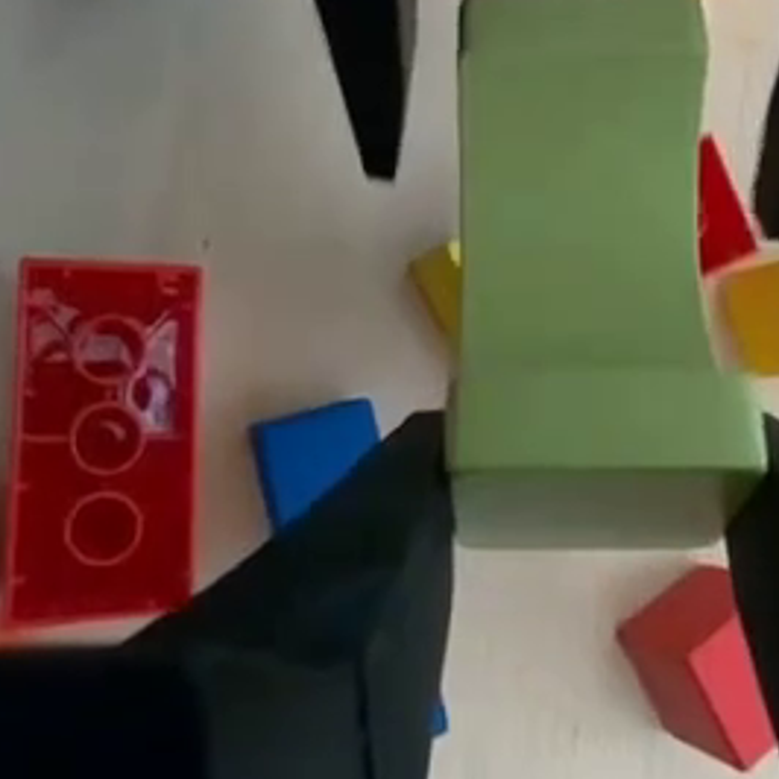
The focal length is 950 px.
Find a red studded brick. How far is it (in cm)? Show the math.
Position in the image: (101, 449)
Opposite edges: (89, 619), (113, 262)
Apparent size = √((113 − 89)² + (619 − 262)²) = 358 px
Physical size ≈ 6.4 cm
Distance from the camera = focal length × physical size ÷ apparent size = 950 × 6.4 ÷ 358 = 17.0 cm
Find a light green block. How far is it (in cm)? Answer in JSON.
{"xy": [581, 270], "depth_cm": 10.0}
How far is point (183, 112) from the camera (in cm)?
20.6
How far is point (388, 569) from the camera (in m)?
0.066
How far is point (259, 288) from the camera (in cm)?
20.8
